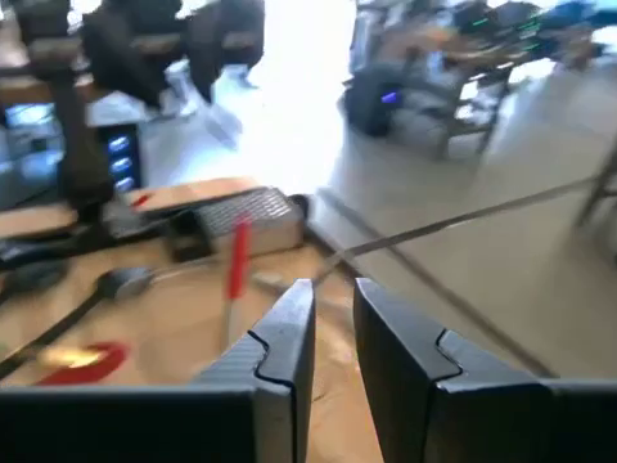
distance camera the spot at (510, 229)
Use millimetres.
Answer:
2704 millimetres, roughly.
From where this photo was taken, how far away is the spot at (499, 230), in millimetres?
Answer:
Close to 2671 millimetres.
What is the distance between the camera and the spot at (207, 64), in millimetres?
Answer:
Around 309 millimetres.
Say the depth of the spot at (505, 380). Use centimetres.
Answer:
Maybe 5.9 centimetres.
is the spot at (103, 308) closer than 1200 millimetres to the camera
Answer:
yes
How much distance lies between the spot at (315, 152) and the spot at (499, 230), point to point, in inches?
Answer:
I'd say 59.1 inches.
